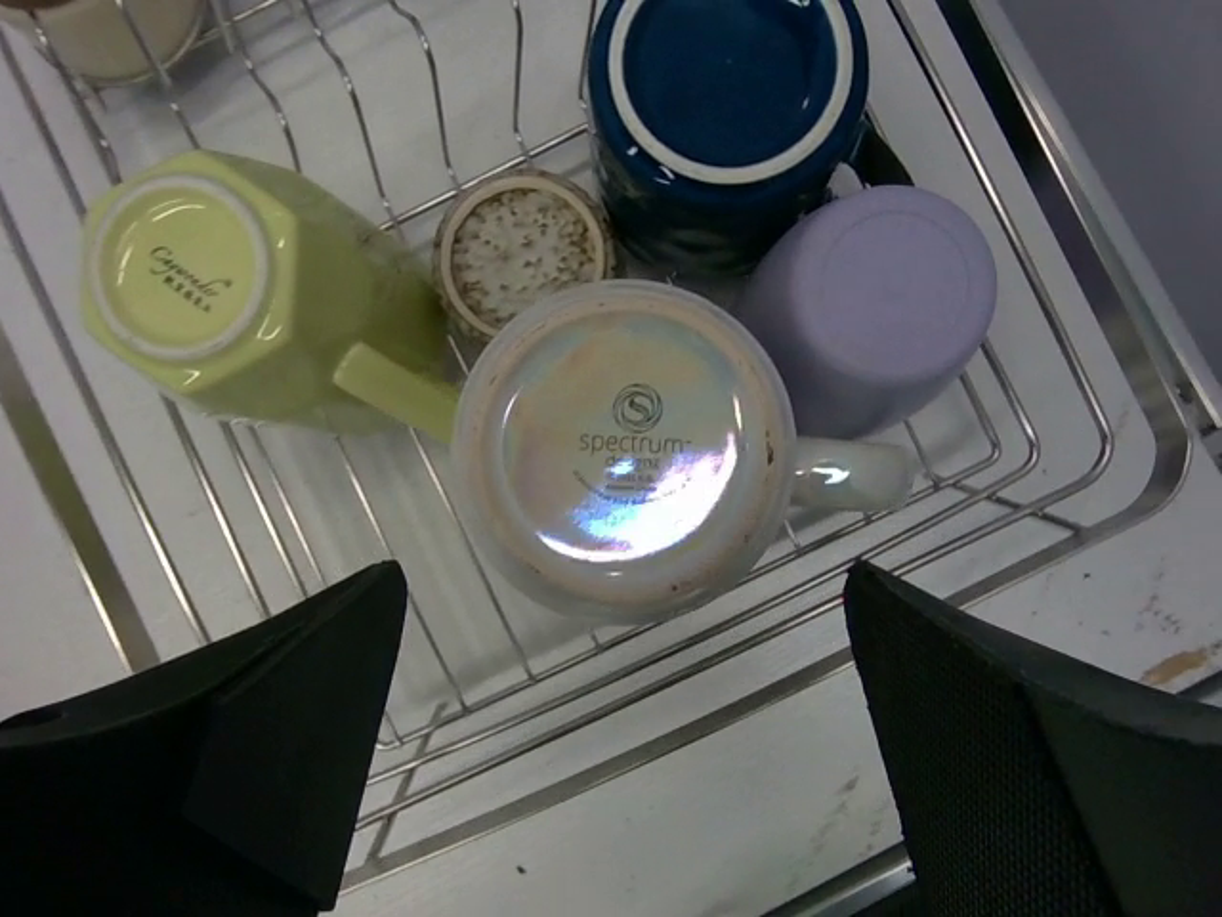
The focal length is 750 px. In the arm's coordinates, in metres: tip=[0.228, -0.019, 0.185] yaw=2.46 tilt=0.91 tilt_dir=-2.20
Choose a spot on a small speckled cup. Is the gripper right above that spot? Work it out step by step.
Small speckled cup: at (524, 237)
Where the gripper would land: (629, 550)
Error right in the image ≈ -0.041 m
Error up in the image ≈ 0.103 m
Image right, in the arm's axes = (cos(yaw), sin(yaw)) = (cos(2.46), sin(2.46)) = (-0.777, 0.630)
Image up, in the arm's axes = (-sin(yaw), cos(yaw)) = (-0.630, -0.777)
Move = error right × image right + error up × image up = -0.041 × (-0.777, 0.630) + 0.103 × (-0.630, -0.777) = (-0.033, -0.106) m
New position = tip + move = (0.228, -0.019) + (-0.033, -0.106) = (0.195, -0.125) m
Distance to move = √((-0.033)² + (-0.106)²) = 0.111 m
Lined up (within 0.02 m)? 0.111 ≥ 0.02, so no
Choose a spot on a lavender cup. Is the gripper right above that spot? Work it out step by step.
Lavender cup: at (871, 304)
Where the gripper would land: (629, 550)
Error right in the image ≈ 0.061 m
Error up in the image ≈ 0.061 m
Image right, in the arm's axes = (cos(yaw), sin(yaw)) = (cos(2.46), sin(2.46)) = (-0.777, 0.630)
Image up, in the arm's axes = (-sin(yaw), cos(yaw)) = (-0.630, -0.777)
Move = error right × image right + error up × image up = 0.061 × (-0.777, 0.630) + 0.061 × (-0.630, -0.777) = (-0.086, -0.009) m
New position = tip + move = (0.228, -0.019) + (-0.086, -0.009) = (0.142, -0.028) m
Distance to move = √((-0.086)² + (-0.009)²) = 0.086 m
Lined up (within 0.02 m)? 0.086 ≥ 0.02, so no
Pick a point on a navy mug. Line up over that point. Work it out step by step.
Navy mug: at (728, 104)
Where the gripper would land: (629, 550)
Error right in the image ≈ 0.027 m
Error up in the image ≈ 0.124 m
Image right, in the arm's axes = (cos(yaw), sin(yaw)) = (cos(2.46), sin(2.46)) = (-0.777, 0.630)
Image up, in the arm's axes = (-sin(yaw), cos(yaw)) = (-0.630, -0.777)
Move = error right × image right + error up × image up = 0.027 × (-0.777, 0.630) + 0.124 × (-0.630, -0.777) = (-0.099, -0.079) m
New position = tip + move = (0.228, -0.019) + (-0.099, -0.079) = (0.129, -0.098) m
Distance to move = √((-0.099)² + (-0.079)²) = 0.127 m
Lined up before moving (within 0.02 m)? 0.127 ≥ 0.02, so no
